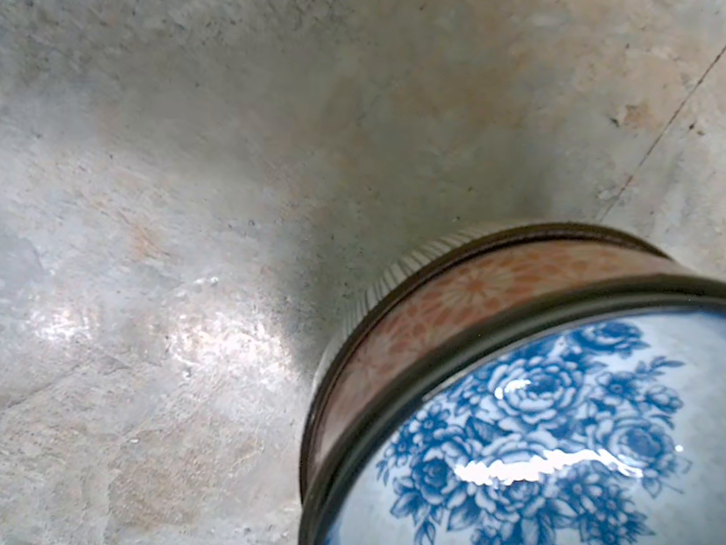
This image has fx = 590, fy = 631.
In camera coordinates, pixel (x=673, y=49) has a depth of 7.3 inches.
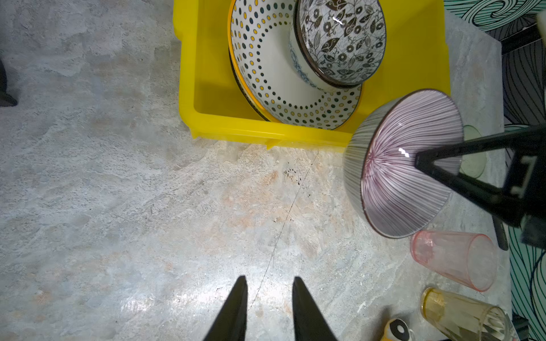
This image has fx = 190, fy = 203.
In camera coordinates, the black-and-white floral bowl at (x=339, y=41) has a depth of 10.2 inches.
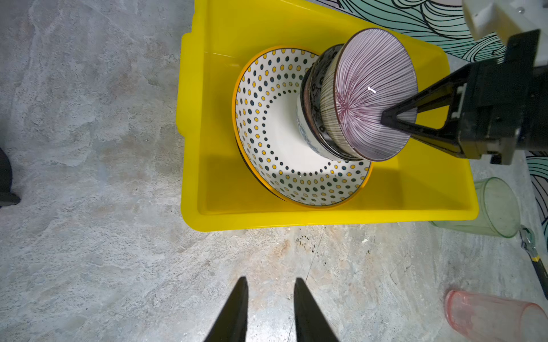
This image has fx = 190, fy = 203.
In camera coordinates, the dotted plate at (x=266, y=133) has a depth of 9.7 inches.
